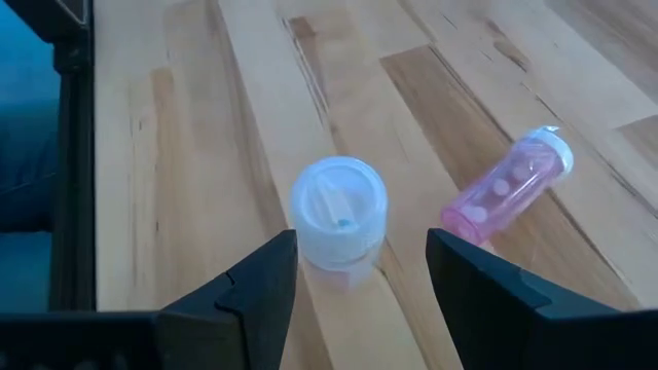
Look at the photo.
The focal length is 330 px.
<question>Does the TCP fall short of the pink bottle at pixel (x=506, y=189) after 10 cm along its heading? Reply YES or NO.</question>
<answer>NO.</answer>
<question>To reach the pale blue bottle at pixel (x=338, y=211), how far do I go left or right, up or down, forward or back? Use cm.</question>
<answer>left by 0.9, up by 1.2 and back by 0.1</answer>
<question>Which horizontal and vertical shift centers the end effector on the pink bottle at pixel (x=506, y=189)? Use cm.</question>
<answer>right by 6.8 and up by 0.1</answer>
